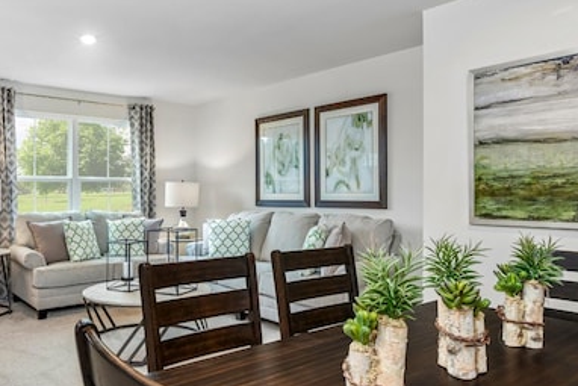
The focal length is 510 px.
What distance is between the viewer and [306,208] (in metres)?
5.41

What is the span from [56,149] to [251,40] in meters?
2.94

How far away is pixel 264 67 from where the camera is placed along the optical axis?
4.95 meters

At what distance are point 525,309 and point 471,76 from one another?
206cm

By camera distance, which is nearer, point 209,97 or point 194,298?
point 194,298

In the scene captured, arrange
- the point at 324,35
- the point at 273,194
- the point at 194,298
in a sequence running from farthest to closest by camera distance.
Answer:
1. the point at 273,194
2. the point at 324,35
3. the point at 194,298

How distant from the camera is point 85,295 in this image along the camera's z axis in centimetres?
334

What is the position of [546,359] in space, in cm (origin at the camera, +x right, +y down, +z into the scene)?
(68, 45, 146)

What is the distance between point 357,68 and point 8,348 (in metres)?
3.86

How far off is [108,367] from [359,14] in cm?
335

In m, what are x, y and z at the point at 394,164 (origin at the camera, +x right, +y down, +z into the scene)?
(0.90, -0.25, 4.68)

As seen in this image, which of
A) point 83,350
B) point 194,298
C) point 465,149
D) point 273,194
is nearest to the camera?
point 83,350

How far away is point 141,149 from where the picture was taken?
6.22m

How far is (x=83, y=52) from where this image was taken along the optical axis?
4.17 meters

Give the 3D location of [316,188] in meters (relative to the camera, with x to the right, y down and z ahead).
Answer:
(0.26, -0.04, 5.30)

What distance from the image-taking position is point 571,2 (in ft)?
9.68

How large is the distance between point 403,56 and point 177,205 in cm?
301

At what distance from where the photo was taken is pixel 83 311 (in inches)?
192

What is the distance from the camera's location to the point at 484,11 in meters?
3.27

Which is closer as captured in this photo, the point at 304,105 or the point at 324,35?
the point at 324,35

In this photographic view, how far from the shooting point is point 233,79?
17.7 ft

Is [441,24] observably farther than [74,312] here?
No

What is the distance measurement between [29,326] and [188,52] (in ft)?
9.06
